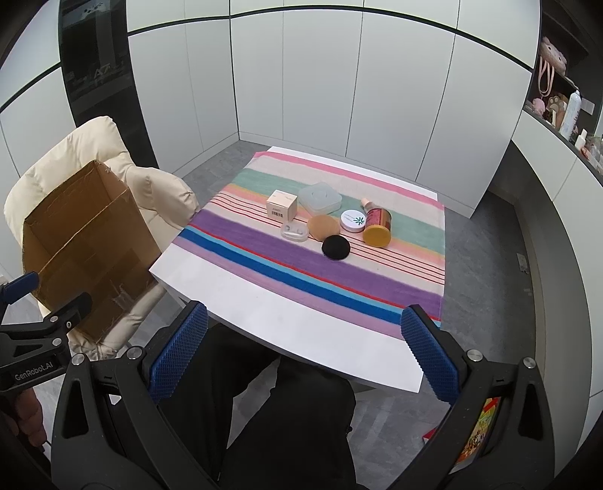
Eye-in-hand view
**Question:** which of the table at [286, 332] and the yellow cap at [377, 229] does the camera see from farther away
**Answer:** the yellow cap

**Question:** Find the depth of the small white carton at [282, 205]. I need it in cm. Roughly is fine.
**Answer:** about 46 cm

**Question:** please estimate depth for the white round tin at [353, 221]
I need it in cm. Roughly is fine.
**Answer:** about 48 cm

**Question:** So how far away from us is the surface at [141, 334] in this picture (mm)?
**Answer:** about 743 mm

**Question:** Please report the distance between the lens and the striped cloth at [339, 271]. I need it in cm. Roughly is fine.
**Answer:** about 42 cm

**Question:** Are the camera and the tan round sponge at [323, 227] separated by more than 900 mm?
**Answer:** no

